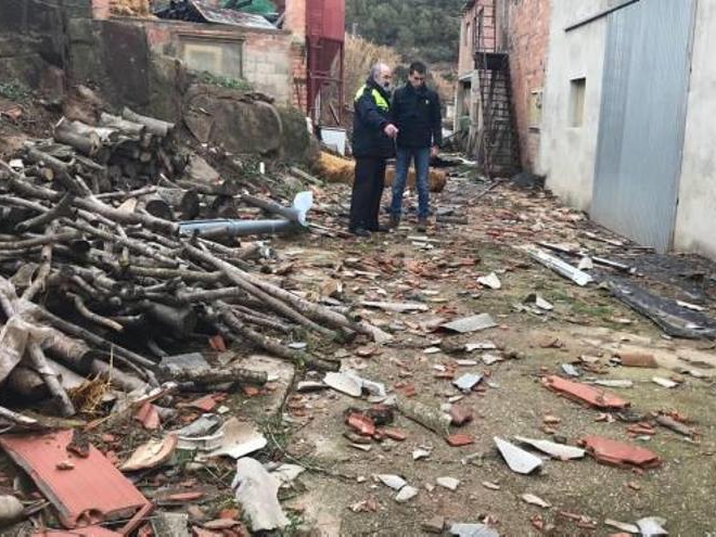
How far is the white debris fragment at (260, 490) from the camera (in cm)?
297.1
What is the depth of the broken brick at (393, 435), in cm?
369.9
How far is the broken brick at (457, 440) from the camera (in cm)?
366.8
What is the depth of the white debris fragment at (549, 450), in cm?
359.8
